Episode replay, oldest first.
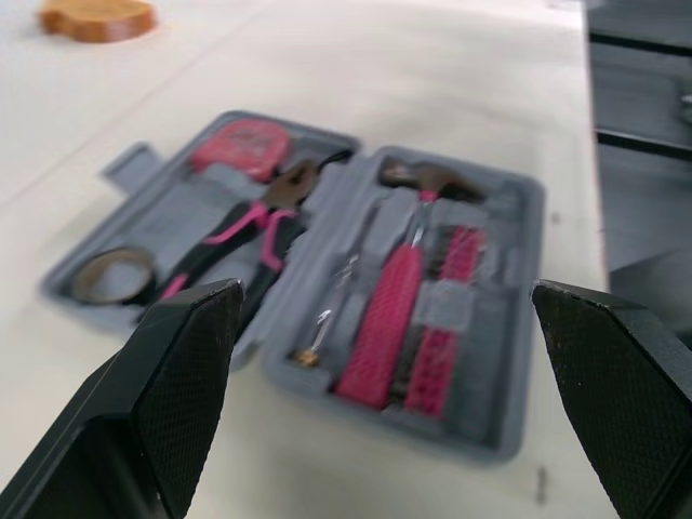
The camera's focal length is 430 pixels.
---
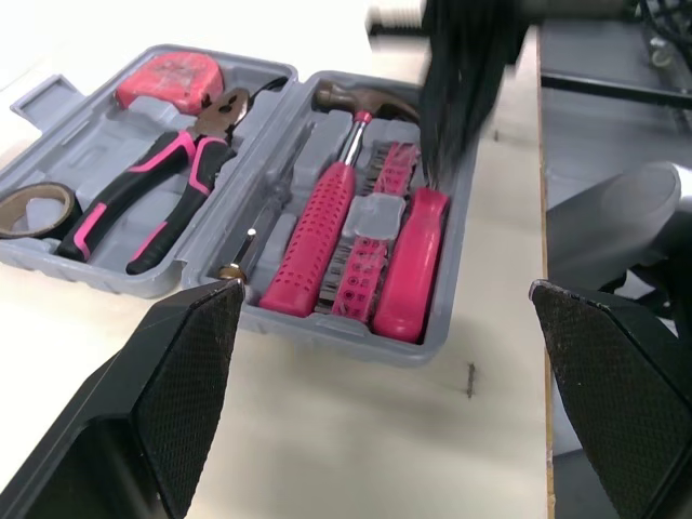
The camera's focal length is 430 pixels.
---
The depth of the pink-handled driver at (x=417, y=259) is 203 mm.
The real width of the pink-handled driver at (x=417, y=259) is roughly 22 mm.
